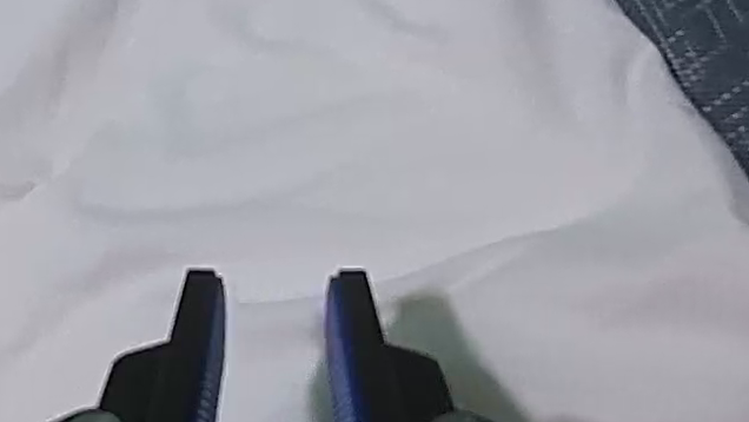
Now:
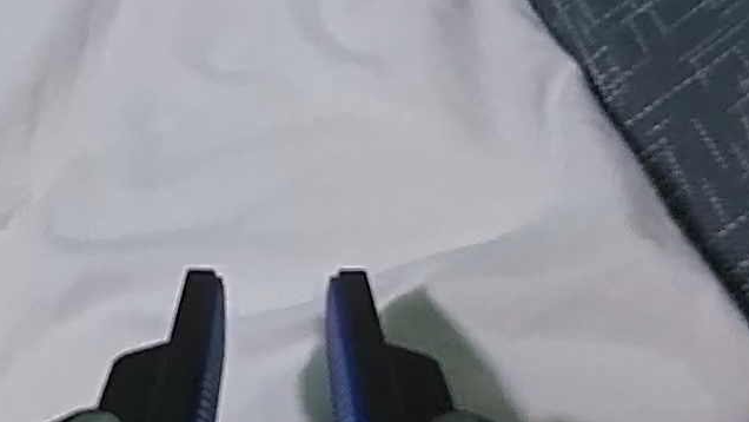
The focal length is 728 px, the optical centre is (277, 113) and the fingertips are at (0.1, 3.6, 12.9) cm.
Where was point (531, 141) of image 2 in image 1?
[611, 123]
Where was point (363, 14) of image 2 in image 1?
out of view
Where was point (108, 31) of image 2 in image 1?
out of view
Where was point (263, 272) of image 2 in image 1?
[310, 253]
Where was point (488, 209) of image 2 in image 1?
[565, 190]
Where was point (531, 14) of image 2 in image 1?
out of view
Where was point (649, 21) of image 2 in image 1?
[725, 8]
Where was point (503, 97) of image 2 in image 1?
[578, 76]
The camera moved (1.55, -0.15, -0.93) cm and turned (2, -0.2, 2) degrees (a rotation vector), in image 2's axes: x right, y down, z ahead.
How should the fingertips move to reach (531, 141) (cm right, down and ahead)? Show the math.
Match in image 1: (611, 123)
Lens distortion: too large to triangulate
Depth ≈ 15.3 cm
Right of the camera ≈ 5.6 cm
Down from the camera ≈ 0.6 cm
Offset = (right, down, depth) - fingertips = (5.6, 0.6, 15.3) - (0.1, 3.6, 12.9) = (5.5, -3.0, 2.4) cm
Is that point where the fingertips would close? no
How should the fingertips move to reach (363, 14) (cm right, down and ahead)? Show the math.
Match in image 1: out of view, so can't triangulate
Depth ≈ 20.5 cm
Right of the camera = (x - centre x) × depth / focal length = (363 - 277) × 20.5 / 728 = 2.4 cm
Down from the camera = (y - centre y) × depth / focal length = (14 - 113) × 20.5 / 728 = -2.8 cm
Offset = (right, down, depth) - fingertips = (2.4, -2.8, 20.5) - (0.1, 3.6, 12.9) = (2.3, -6.4, 7.6) cm
Is that point where the fingertips would close? no
